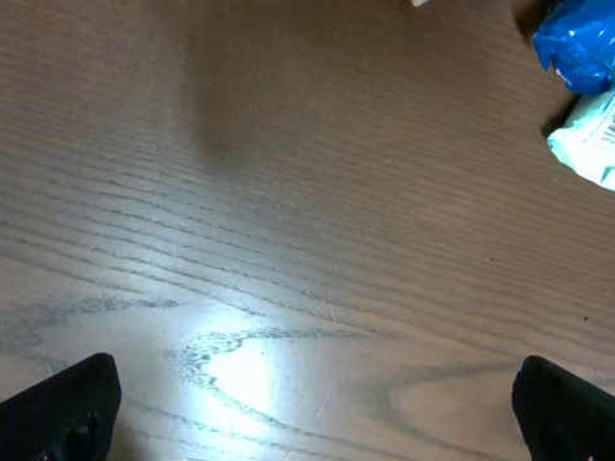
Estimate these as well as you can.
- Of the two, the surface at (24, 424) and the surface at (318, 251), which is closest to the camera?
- the surface at (24, 424)
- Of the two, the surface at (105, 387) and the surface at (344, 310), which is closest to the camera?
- the surface at (105, 387)
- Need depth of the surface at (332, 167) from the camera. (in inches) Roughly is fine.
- 8 inches
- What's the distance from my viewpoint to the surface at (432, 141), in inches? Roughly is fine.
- 9 inches
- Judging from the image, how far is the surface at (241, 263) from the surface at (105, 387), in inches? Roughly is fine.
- 5 inches
